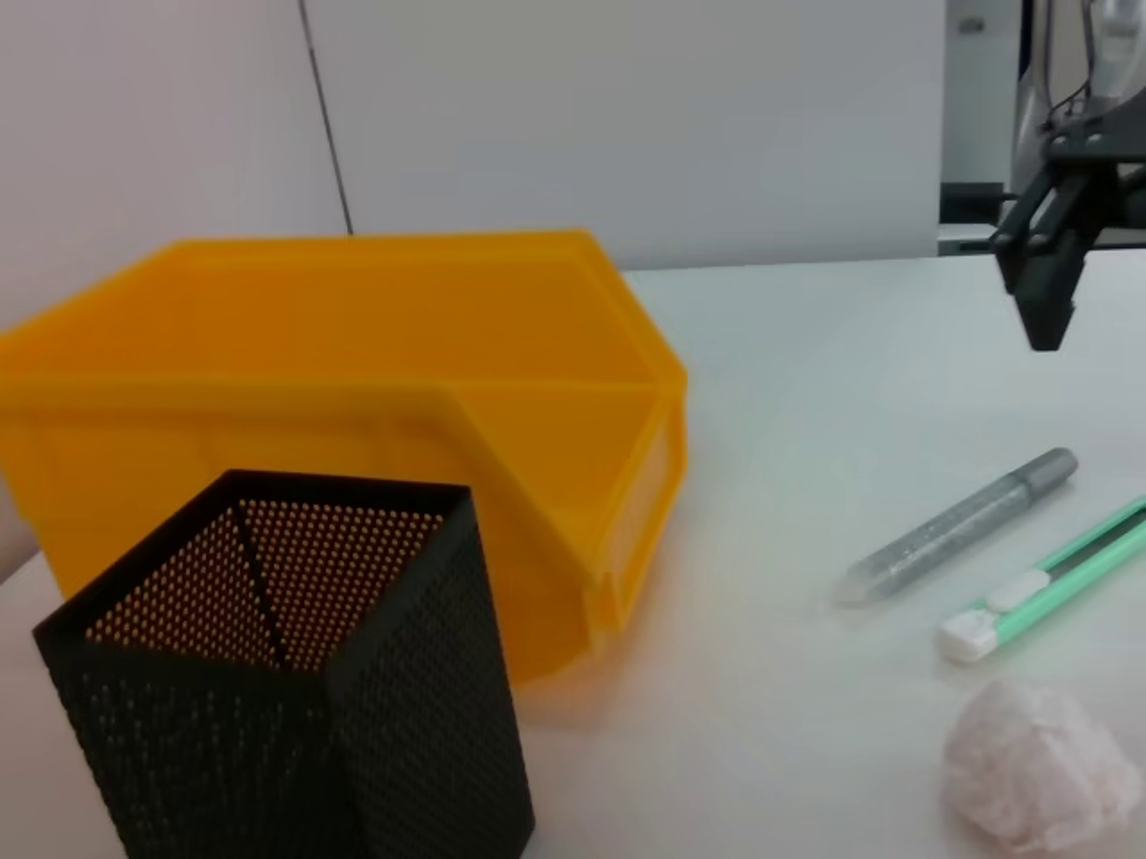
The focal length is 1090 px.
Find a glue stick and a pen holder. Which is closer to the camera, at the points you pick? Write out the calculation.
Glue stick: pixel (958, 523), depth ~ 39.6 cm
Pen holder: pixel (307, 697), depth ~ 20.7 cm
Compare the depths: 20.7 < 39.6
Closer: pen holder
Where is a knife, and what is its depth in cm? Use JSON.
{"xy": [1057, 578], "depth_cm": 36.7}
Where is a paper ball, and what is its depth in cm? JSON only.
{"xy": [1039, 763], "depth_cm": 27.0}
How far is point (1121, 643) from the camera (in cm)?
34.6
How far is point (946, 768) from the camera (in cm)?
29.4
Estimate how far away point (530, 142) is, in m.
0.726
